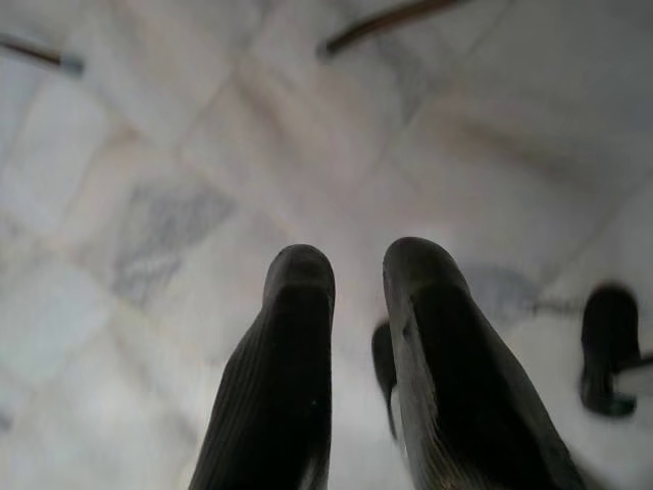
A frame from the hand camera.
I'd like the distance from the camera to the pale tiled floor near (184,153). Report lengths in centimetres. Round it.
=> Close to 68 cm.
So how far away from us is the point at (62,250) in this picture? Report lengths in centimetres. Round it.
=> Somewhere near 71 cm.
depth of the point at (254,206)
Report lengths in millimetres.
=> That's 667 mm.
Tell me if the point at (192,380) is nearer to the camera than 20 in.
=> no
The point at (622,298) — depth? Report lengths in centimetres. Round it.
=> Estimated at 61 cm.
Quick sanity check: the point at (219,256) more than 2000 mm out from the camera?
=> no
